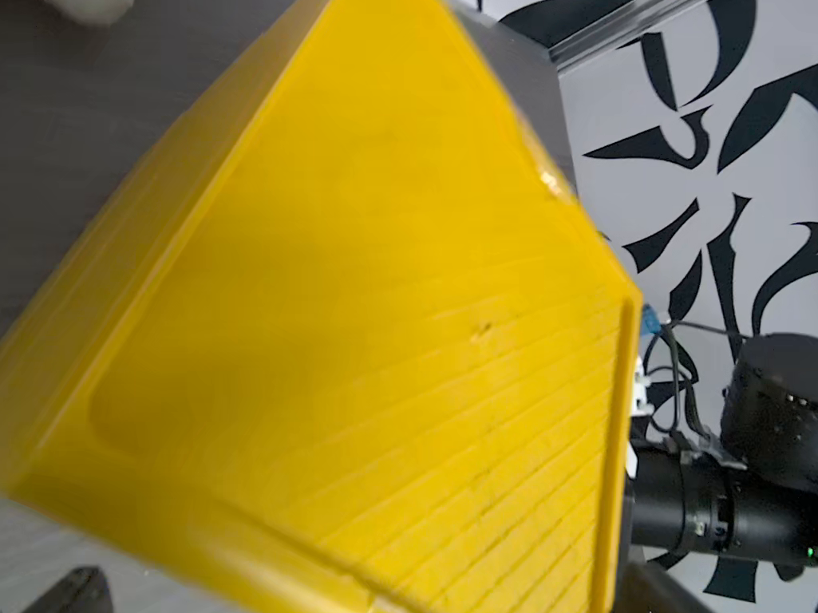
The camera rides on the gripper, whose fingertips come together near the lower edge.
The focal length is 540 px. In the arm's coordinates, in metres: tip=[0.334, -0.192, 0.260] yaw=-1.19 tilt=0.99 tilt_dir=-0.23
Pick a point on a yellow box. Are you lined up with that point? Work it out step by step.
Yellow box: pixel (305, 385)
Going straight down, the gripper lands at: (248, 569)
Offset right in the image ~ 0.019 m
Offset up in the image ~ 0.042 m
Image right, in the arm's axes = (cos(yaw), sin(yaw)) = (cos(-1.19), sin(-1.19)) = (0.372, -0.928)
Image up, in the arm's axes = (-sin(yaw), cos(yaw)) = (0.928, 0.372)
Move = offset right * image right + offset up * image up = 0.019 * (0.372, -0.928) + 0.042 * (0.928, 0.372) = (0.046, -0.002) m
New position = tip + move = (0.334, -0.192) + (0.046, -0.002) = (0.380, -0.194) m
Distance to move = sqrt(0.046**2 + (-0.002)**2) = 0.046 m
Lined up (within 0.02 m)? 0.046 >= 0.02, so no
